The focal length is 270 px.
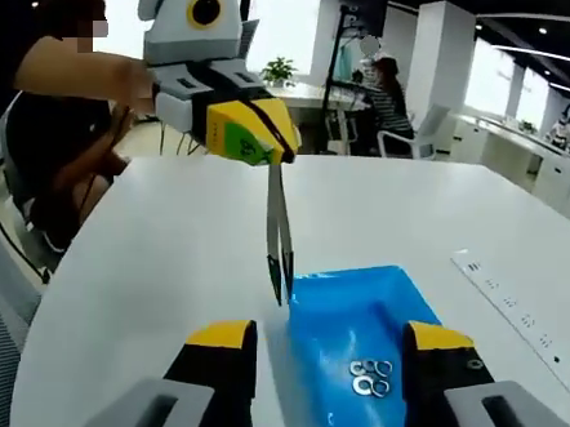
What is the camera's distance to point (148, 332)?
22.9 centimetres

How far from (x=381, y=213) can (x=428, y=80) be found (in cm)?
380.4

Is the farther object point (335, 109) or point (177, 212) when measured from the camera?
point (335, 109)

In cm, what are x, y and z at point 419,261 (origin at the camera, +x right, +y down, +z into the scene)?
(18.8, 7.0, 34.8)

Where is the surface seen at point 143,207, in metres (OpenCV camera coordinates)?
(-0.248, -0.008, 0.430)

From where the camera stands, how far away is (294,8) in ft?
10.851

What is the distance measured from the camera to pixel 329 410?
0.173 m

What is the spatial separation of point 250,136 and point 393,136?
6.469 ft

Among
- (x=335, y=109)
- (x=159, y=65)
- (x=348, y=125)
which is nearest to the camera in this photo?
(x=159, y=65)

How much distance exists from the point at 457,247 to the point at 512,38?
5.193 m

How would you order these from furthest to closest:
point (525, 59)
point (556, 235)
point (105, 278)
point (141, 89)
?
point (525, 59), point (556, 235), point (105, 278), point (141, 89)

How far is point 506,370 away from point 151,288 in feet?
1.308

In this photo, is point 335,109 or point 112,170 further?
point 335,109

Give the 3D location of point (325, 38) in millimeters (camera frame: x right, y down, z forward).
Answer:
(534, -2741, 3597)

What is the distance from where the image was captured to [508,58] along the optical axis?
3360 mm

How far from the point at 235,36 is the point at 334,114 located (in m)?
2.098

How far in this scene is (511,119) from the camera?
3548 mm

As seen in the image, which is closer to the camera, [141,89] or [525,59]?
[141,89]

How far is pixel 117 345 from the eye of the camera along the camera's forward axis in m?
0.207

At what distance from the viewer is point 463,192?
581 mm

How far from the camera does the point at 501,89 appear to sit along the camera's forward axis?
366.3 centimetres

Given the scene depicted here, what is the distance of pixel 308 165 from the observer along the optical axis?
0.641 m

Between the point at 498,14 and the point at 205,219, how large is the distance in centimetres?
449.7
